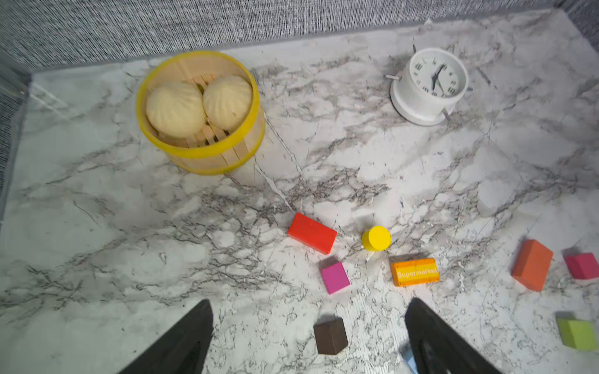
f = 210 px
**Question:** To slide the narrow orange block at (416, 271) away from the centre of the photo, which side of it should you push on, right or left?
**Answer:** Left.

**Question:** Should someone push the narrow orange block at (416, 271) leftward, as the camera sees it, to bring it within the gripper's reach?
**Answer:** Yes.

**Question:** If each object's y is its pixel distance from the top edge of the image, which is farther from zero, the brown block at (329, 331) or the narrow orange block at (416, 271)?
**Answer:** The brown block.

